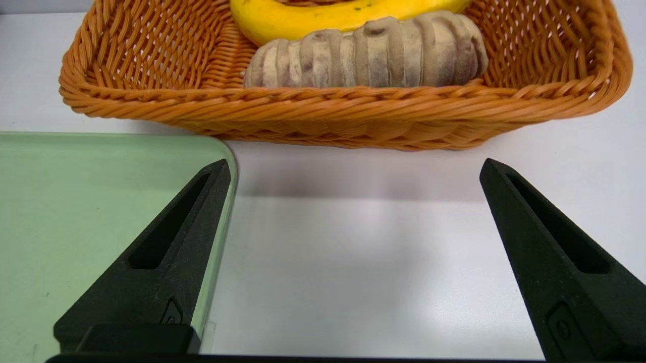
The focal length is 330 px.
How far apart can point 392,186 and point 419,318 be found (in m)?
0.088

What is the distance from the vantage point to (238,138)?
0.834 ft

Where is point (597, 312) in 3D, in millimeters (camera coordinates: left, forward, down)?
(-53, 63, 25)

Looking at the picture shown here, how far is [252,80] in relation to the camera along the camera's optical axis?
193 millimetres

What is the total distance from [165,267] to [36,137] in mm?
297

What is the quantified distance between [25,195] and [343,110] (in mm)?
268

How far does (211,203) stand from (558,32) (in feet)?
0.687

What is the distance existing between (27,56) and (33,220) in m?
0.201

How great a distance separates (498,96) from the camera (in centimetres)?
15.1

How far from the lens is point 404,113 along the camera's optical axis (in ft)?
0.502

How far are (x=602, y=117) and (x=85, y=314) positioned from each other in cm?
32.1

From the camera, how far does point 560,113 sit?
146 millimetres

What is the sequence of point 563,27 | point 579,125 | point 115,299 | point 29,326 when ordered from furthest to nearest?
point 579,125 > point 29,326 > point 563,27 > point 115,299

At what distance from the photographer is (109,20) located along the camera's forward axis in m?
0.207

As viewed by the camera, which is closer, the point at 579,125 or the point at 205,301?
the point at 205,301

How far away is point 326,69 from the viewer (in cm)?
18.7

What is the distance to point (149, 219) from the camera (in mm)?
237

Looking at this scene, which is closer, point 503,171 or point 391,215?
point 503,171

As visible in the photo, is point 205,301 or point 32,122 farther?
point 32,122

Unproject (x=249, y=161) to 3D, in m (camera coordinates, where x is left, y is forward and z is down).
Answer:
(0.060, 0.255, -0.018)

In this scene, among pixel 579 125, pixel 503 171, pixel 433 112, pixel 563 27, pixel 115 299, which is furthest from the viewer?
pixel 579 125

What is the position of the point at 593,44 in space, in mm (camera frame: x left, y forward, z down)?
(-133, 161, -69)

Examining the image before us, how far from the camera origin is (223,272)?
0.217 meters
